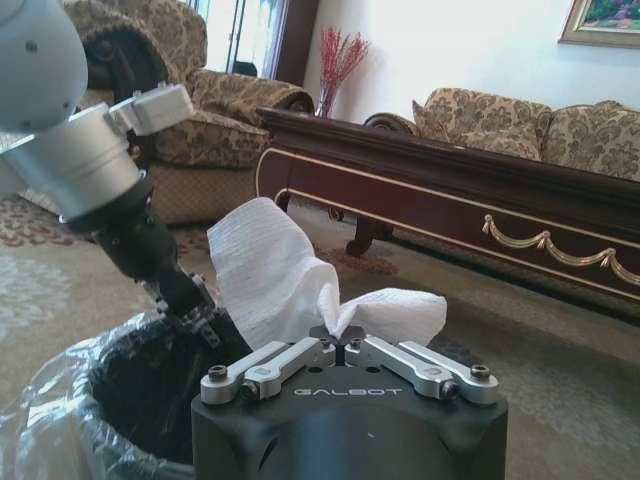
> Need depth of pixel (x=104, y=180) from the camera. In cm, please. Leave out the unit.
25.6
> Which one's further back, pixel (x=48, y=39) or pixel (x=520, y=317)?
pixel (x=520, y=317)
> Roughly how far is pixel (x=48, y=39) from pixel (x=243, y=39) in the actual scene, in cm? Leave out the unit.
328.5
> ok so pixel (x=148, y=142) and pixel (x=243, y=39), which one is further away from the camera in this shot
pixel (x=243, y=39)
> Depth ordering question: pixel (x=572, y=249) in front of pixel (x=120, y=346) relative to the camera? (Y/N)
N.
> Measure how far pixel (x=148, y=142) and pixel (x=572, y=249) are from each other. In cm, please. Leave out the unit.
115.8
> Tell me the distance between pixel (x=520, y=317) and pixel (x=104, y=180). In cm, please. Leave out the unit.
149.6
